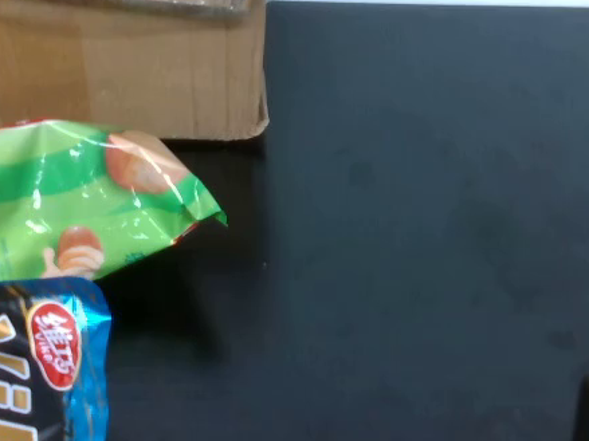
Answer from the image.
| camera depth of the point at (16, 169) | 36.7 cm |
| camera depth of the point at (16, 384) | 32.7 cm |
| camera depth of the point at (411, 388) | 39.0 cm |
